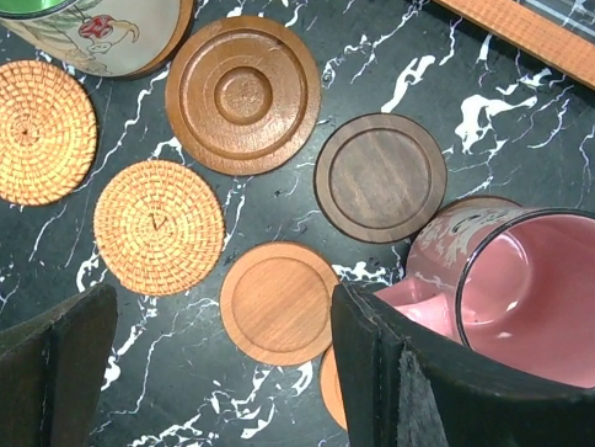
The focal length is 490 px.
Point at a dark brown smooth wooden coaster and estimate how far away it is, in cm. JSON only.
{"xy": [380, 174], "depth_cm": 33.3}
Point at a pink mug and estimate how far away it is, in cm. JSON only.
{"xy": [536, 287], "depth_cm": 31.2}
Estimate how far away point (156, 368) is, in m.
0.367
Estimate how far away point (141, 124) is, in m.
0.355
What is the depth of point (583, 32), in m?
0.317
